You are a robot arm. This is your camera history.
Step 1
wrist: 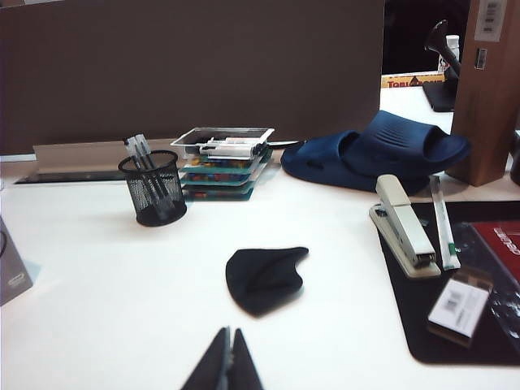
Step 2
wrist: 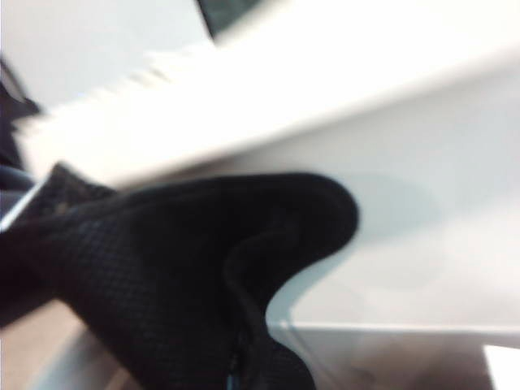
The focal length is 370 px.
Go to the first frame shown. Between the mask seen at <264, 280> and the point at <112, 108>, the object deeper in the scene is the point at <112, 108>.
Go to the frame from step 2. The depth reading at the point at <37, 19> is 97.4 centimetres.
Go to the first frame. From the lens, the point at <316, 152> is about 66.6 centimetres away.
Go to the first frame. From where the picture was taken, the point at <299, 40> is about 71.4 centimetres away.
